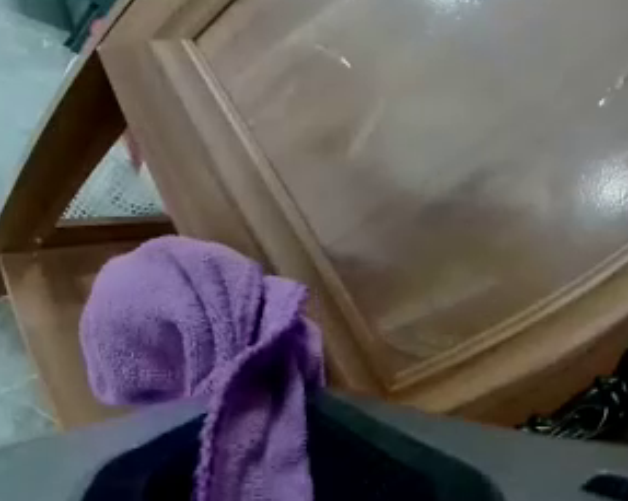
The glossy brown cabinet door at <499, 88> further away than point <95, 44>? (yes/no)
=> no
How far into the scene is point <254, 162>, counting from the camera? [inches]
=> about 5.0 inches
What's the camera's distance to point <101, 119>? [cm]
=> about 19.8 centimetres
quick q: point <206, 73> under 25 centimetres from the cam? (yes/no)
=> yes
